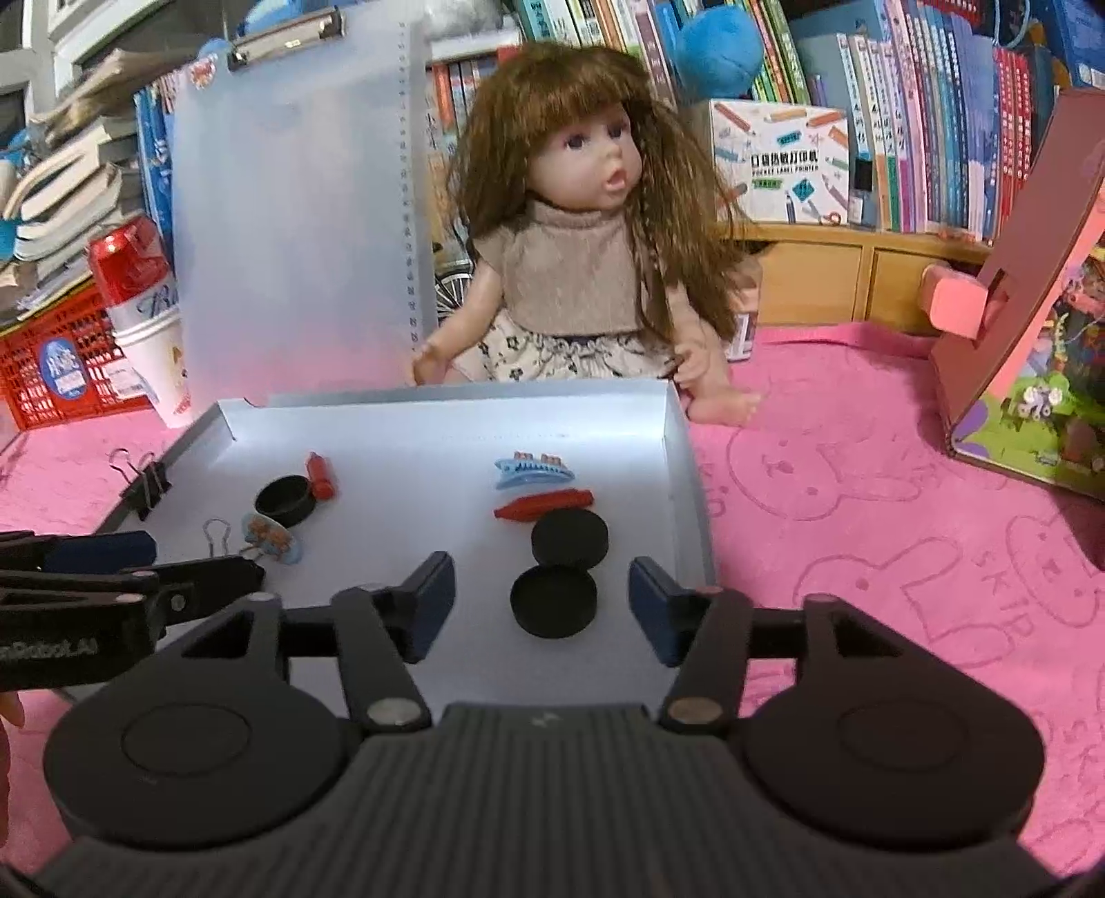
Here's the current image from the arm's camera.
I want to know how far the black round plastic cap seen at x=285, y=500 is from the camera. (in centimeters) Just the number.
24.5

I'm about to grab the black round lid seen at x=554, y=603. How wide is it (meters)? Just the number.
0.034

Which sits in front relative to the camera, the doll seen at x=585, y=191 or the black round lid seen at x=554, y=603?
black round lid

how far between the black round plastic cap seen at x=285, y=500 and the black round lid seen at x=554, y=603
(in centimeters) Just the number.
15.3

